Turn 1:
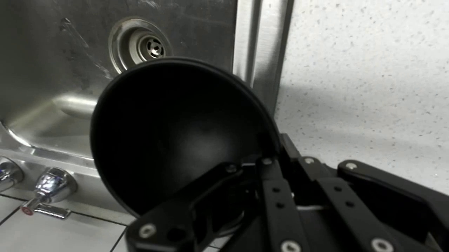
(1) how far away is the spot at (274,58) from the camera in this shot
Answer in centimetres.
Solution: 25.0 cm
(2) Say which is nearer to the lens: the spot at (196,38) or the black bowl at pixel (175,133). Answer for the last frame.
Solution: The black bowl at pixel (175,133)
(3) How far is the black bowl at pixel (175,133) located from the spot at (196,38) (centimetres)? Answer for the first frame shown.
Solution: 23.5 cm
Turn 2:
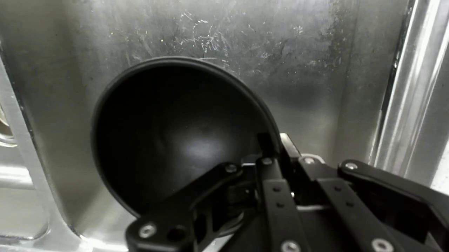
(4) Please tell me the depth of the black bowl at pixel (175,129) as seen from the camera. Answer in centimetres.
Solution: 20.3 cm
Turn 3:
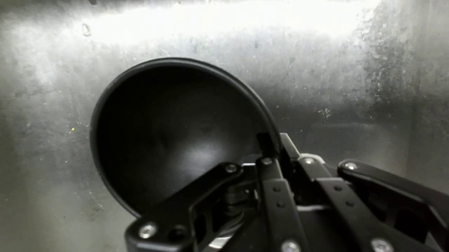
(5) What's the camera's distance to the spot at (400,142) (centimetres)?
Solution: 20.9 cm
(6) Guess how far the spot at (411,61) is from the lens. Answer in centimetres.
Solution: 18.9 cm
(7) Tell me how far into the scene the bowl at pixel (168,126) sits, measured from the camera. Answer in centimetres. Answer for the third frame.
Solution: 20.0 cm
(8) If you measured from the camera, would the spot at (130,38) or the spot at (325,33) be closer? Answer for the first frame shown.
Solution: The spot at (325,33)
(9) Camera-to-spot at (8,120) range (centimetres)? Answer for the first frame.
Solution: 38.1 cm
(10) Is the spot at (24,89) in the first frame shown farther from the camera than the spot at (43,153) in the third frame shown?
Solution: Yes
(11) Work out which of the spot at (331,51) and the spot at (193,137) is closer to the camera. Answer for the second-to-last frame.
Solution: The spot at (193,137)
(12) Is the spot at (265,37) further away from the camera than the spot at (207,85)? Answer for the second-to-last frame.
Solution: Yes
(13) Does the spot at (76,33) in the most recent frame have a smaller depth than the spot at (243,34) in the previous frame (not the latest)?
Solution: Yes
